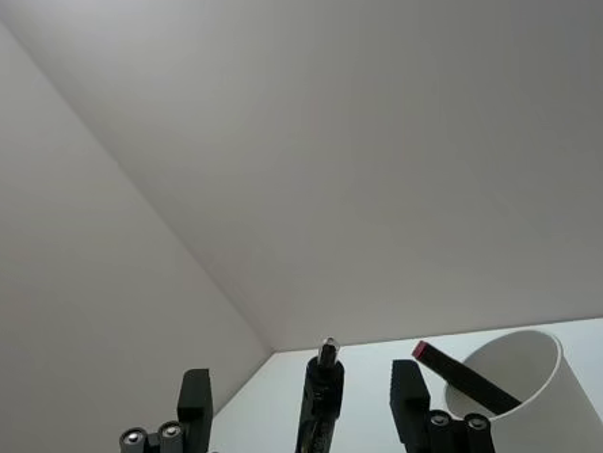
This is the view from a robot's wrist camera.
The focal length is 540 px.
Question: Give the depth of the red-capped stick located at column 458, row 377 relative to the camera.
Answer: approximately 0.375 m

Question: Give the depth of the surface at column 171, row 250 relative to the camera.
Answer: approximately 1.013 m

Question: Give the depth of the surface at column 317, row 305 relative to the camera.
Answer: approximately 0.862 m

